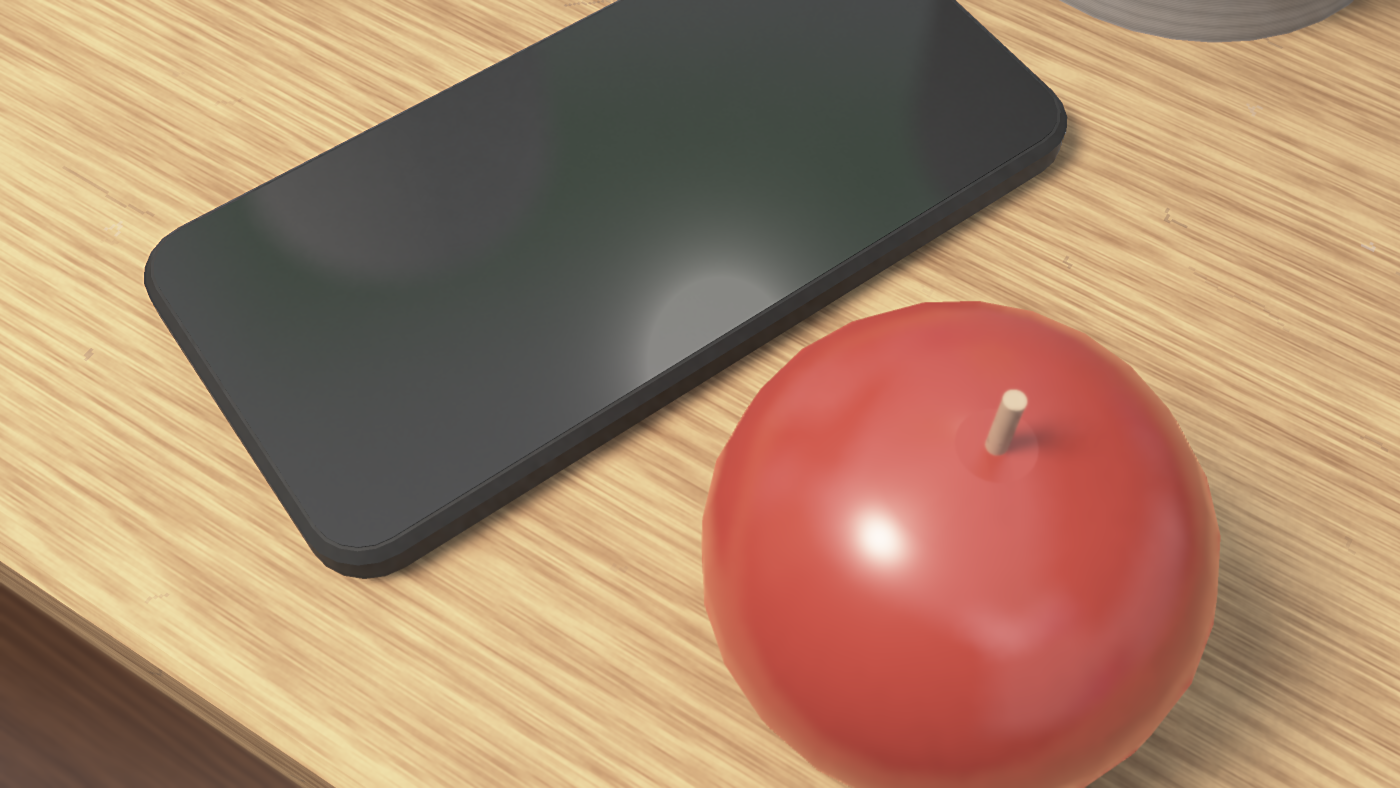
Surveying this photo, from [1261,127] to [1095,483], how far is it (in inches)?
4.96

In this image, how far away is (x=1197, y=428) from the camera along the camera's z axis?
9.23 inches

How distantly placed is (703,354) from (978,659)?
0.271 feet

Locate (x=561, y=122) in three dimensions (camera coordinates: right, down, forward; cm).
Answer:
(-2.3, -4.5, 25.2)

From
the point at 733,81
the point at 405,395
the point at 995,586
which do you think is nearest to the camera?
the point at 995,586

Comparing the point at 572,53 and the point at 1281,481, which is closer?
the point at 1281,481

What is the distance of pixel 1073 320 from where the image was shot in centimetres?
24.4

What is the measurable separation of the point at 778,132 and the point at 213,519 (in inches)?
4.27

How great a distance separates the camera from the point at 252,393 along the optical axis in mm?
225

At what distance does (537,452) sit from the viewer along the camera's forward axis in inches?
8.72

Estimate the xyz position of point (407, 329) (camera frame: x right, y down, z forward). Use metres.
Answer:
(-0.045, -0.010, 0.231)

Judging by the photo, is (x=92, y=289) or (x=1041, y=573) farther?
(x=92, y=289)

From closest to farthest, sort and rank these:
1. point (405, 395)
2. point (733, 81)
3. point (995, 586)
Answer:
1. point (995, 586)
2. point (405, 395)
3. point (733, 81)

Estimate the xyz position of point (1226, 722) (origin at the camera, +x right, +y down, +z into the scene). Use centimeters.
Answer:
(7.3, 4.6, 21.1)

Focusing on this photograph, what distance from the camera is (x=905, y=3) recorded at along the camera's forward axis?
0.872 ft

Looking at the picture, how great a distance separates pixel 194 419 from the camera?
0.232 m

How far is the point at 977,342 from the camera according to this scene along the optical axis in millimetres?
175

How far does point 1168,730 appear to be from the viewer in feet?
0.692

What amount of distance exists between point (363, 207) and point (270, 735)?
3.30 inches

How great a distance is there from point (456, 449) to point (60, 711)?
2.291 ft

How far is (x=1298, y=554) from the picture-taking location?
0.736 ft

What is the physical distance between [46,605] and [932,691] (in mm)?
146

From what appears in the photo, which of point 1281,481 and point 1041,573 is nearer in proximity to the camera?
point 1041,573
